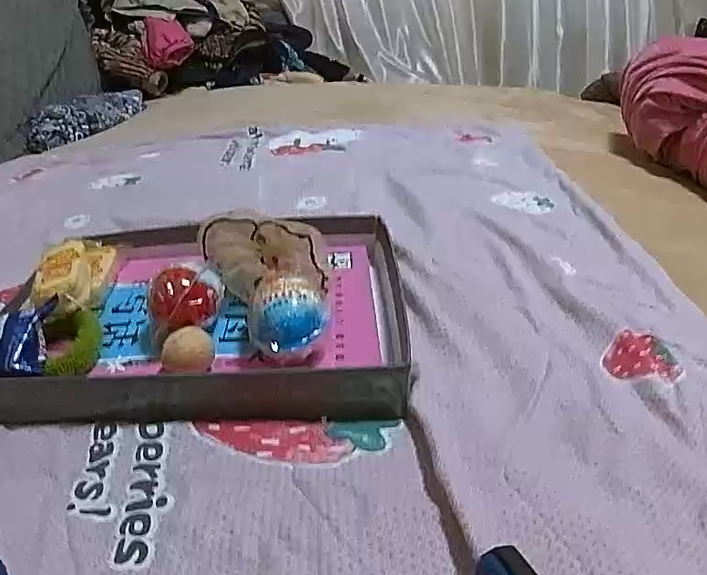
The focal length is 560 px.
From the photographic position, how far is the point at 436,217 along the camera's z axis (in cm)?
56.3

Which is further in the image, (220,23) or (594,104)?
(220,23)

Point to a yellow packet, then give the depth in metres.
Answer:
(66, 269), 0.393 metres

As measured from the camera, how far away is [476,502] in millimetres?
245

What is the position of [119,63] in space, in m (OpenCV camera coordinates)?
(-0.724, -0.777, 1.644)

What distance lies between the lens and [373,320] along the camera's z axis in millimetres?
400

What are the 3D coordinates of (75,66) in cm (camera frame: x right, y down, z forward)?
(-79.8, -71.7, 147.0)

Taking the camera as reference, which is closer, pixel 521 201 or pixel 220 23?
pixel 521 201

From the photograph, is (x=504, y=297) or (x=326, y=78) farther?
(x=326, y=78)

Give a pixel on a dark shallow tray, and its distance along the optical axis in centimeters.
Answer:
(178, 397), 30.9 centimeters

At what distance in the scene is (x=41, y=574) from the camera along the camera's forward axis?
200 mm

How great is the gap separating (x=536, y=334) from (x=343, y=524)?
212 millimetres

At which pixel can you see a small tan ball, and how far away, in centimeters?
[188,348], 33.6 centimeters

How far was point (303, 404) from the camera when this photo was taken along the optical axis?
31.3cm

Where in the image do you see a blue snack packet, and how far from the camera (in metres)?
(7, 343), 0.320 metres

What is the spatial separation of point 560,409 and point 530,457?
4.8 centimetres

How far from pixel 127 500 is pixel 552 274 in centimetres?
37.5

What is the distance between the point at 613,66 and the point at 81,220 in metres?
2.856

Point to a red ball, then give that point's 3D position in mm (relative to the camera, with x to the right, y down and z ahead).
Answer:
(185, 293), at (-111, 3, 362)

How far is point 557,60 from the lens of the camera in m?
2.556

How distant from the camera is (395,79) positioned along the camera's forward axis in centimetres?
240.7

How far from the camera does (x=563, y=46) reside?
2.525m

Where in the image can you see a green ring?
(76, 343)
